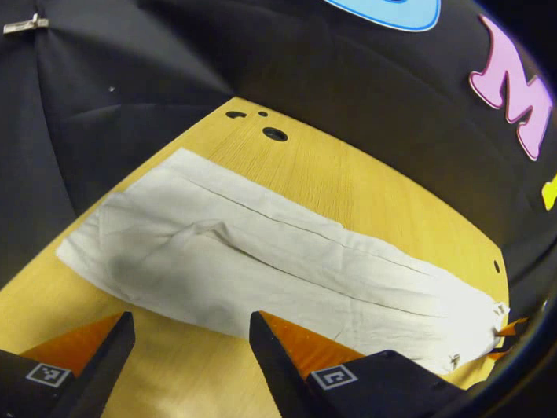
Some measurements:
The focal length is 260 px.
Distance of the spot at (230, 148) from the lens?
Roughly 39.5 cm.
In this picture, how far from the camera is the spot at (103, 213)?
Somewhere near 20.0 cm.
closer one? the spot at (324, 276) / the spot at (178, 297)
The spot at (178, 297), I think.
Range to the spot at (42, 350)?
The depth is 5.2 cm.
